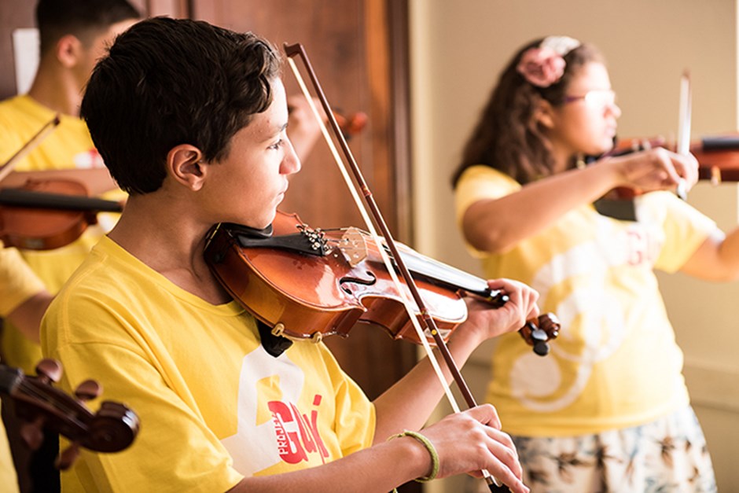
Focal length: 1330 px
The camera depth at the violin bow at (685, 126) is 8 ft.
In terms of distance to the camera, between the eyeglasses at (595, 98) and the violin at (343, 283) the larger belongs to the eyeglasses.
